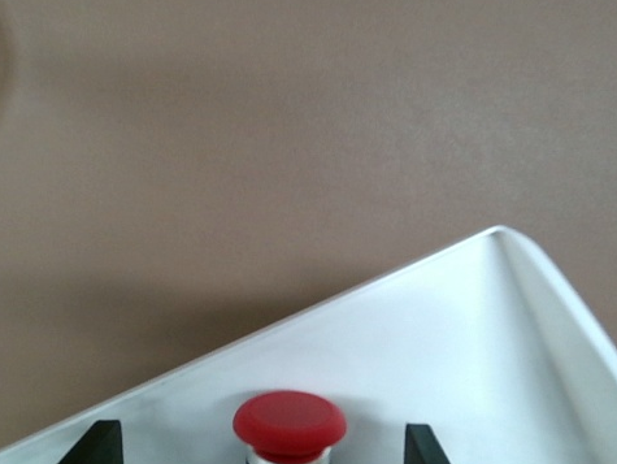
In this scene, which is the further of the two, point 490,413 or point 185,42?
point 185,42

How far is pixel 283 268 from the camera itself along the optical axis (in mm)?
338

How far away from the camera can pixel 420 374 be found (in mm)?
190

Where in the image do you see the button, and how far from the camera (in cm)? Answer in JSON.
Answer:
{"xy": [287, 462], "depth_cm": 16.2}

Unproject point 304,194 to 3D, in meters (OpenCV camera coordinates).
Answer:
(-0.003, -0.025, 0.336)

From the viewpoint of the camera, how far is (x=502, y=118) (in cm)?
32.9

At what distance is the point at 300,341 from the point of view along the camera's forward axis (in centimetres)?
18.3

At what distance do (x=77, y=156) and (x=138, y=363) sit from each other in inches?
5.83

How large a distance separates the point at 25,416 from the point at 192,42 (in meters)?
0.29

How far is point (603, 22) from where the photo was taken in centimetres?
32.4

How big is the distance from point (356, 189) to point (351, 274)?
2.24 inches

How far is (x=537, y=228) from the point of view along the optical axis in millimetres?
330

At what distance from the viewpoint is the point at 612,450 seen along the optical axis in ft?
0.59

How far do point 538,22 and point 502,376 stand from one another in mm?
241

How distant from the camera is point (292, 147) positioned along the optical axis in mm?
335

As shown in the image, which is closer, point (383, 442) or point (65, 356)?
point (383, 442)

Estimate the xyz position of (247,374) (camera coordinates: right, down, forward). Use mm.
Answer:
(-23, 53, 184)
